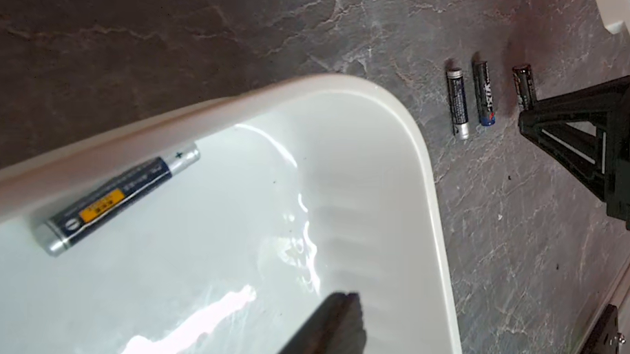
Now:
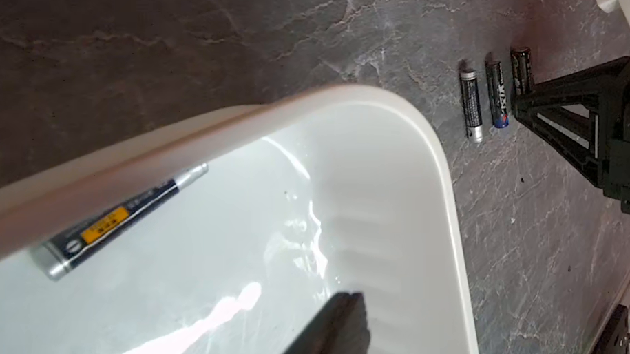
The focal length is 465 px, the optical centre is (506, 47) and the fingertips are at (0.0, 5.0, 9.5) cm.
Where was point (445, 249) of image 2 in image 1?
[427, 240]
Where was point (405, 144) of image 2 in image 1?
[389, 135]
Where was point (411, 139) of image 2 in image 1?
[394, 129]
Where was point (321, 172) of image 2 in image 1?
[308, 162]
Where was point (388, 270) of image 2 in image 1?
[373, 258]
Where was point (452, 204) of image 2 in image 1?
[433, 196]
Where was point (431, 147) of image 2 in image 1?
[412, 137]
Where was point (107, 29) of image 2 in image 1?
[106, 24]
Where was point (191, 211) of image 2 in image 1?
[183, 196]
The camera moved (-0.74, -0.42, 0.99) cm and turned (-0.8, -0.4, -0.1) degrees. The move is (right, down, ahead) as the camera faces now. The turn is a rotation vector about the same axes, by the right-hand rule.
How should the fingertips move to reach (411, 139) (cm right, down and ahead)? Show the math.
Same point in image 1: (394, 129)
Lens distortion: small
Without the rotation = (394, 129) rotated by (0.8, 0.4, 0.1) degrees = (398, 122)
Shift in y = 122 - 139 = -17 px
Pixels from centre = 122 - 47 = 75 px
Depth = (focal length * move down - pixels from centre * move ahead) / shift = (465 * (-0.42) - 75 * 0.99) / (-17) = (-195.3 - 74.25) / (-17) = -269.55 / (-17) = 15.9 cm
Right of the camera: about -3.2 cm
Down from the camera: about 2.9 cm
Offset = (right, down, depth) - fingertips = (-3.2, 2.9, 15.9) - (0.0, 5.0, 9.5) = (-3.2, -2.1, 6.4) cm
Would closing now pinch that exact spot? no
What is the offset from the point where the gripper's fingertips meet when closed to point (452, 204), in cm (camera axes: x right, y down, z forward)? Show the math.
Same point in image 1: (433, 196)
Lens distortion: small
Without the rotation = (433, 196) rotated by (0.8, 0.4, 0.1) degrees = (436, 189)
Shift in x = 436 - 452 = -16 px
Pixels from centre = 436 - 506 = -70 px
Depth = (focal length * move right - pixels from centre * move ahead) / shift = (465 * (-0.74) - (-70) * 0.99) / (-16) = (-344.1 - (-69.3)) / (-16) = -274.8 / (-16) = 17.2 cm
Right of the camera: about -2.0 cm
Down from the camera: about 5.4 cm
Offset = (right, down, depth) - fingertips = (-2.0, 5.4, 17.2) - (0.0, 5.0, 9.5) = (-2.0, 0.4, 7.7) cm
Would closing now pinch that exact spot? no
